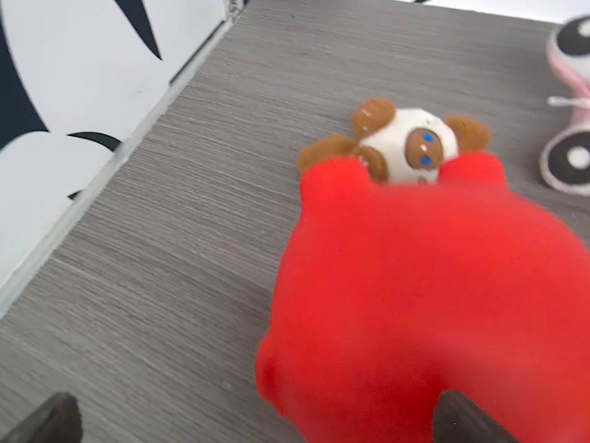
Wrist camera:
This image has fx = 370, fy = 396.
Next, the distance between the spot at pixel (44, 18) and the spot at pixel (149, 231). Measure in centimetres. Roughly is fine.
17 centimetres.
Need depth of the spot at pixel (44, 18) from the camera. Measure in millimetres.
250 millimetres.
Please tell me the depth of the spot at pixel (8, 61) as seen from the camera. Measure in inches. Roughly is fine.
9 inches.
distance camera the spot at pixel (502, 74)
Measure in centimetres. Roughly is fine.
33 centimetres.
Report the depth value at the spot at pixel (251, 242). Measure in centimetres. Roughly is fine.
24 centimetres.
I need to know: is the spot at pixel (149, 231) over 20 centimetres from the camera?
Yes.
